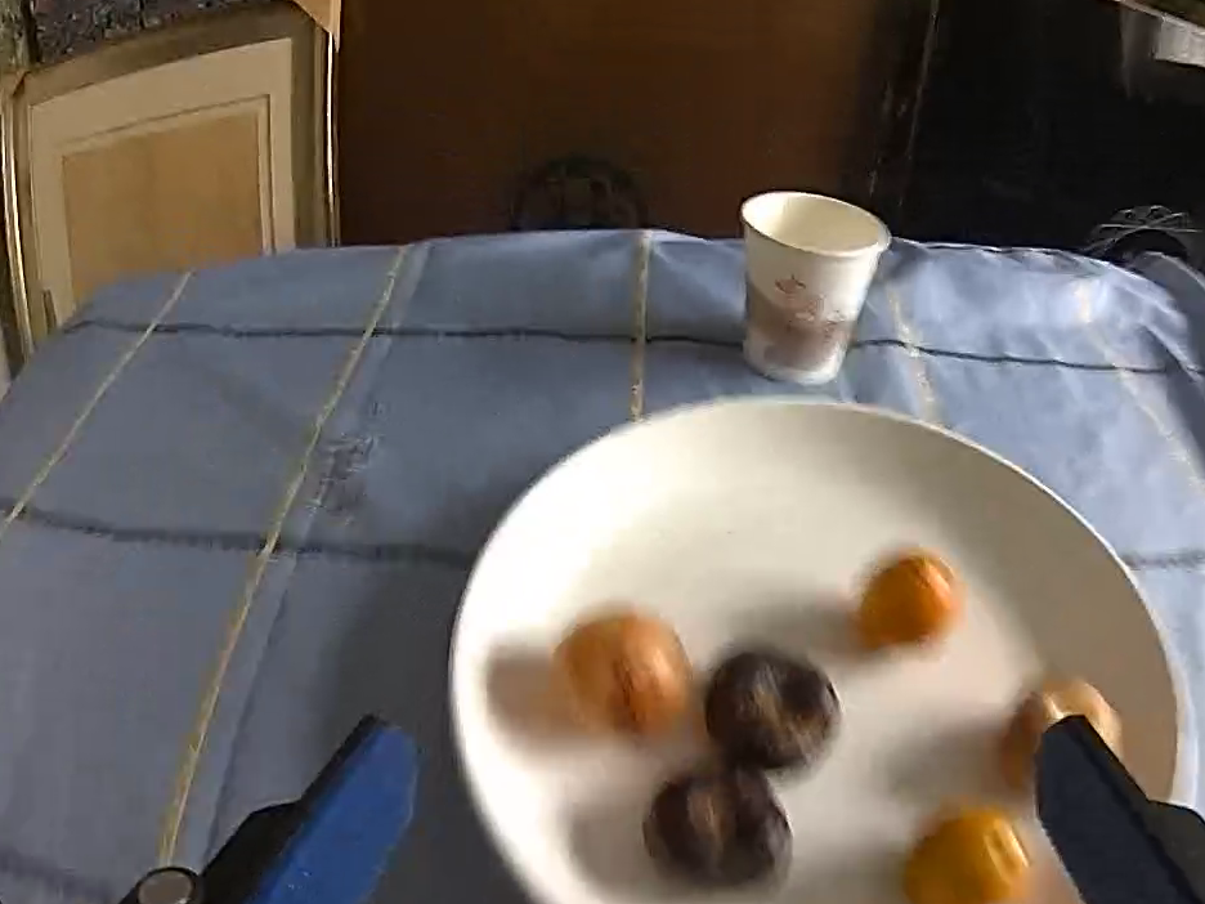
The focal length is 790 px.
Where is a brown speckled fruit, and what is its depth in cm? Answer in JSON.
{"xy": [622, 670], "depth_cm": 23.5}
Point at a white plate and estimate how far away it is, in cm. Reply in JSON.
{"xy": [737, 518], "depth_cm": 32.7}
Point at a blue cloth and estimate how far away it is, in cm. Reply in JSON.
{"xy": [207, 541], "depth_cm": 29.5}
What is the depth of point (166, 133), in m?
0.875
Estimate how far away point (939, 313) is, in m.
0.476
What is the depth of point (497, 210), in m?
1.133
